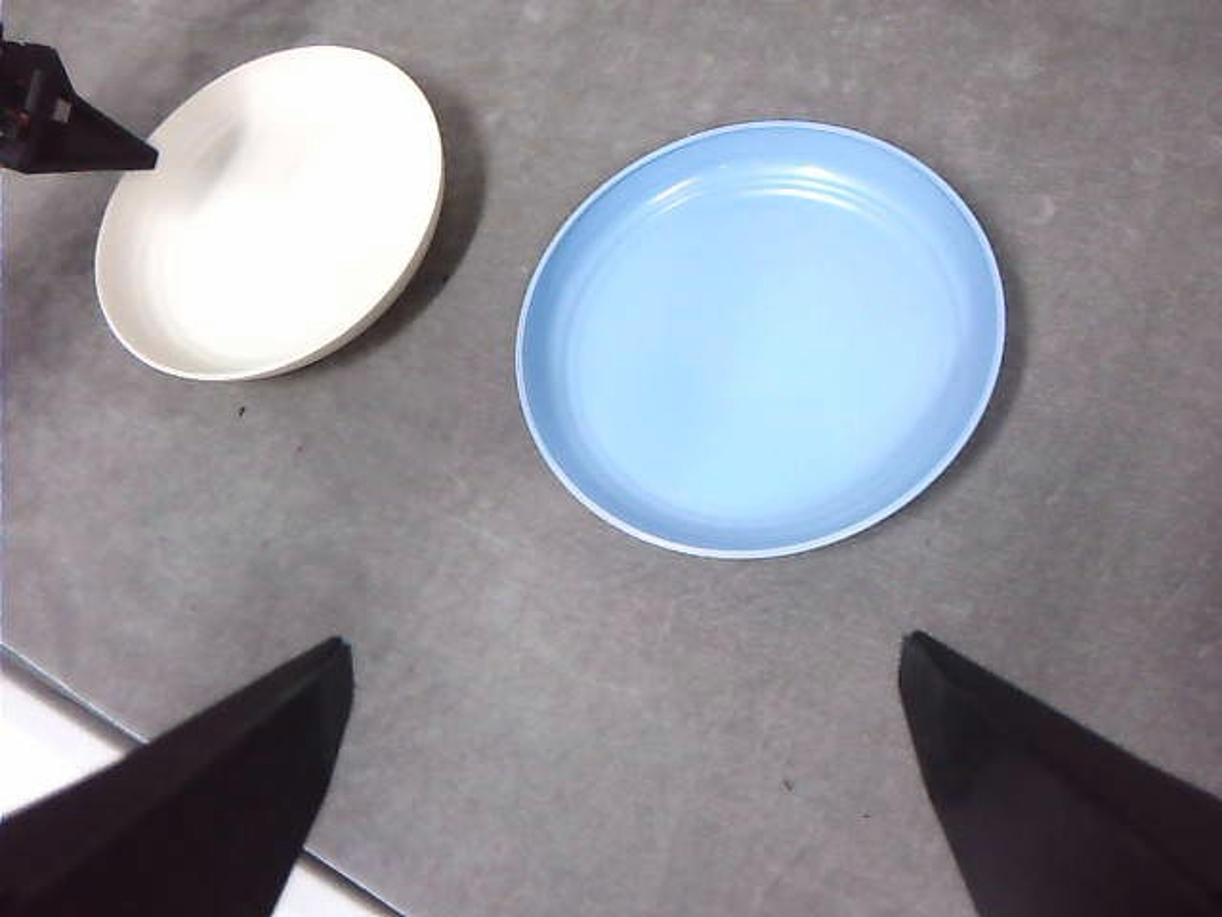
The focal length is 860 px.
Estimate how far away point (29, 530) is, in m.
0.443
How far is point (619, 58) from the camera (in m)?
0.460
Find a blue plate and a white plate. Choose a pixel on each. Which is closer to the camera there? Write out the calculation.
Blue plate: at (764, 335), depth ≈ 37.7 cm
White plate: at (270, 213), depth ≈ 47.2 cm
Comparison: 37.7 < 47.2
Closer to the camera: blue plate
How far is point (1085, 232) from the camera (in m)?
0.363
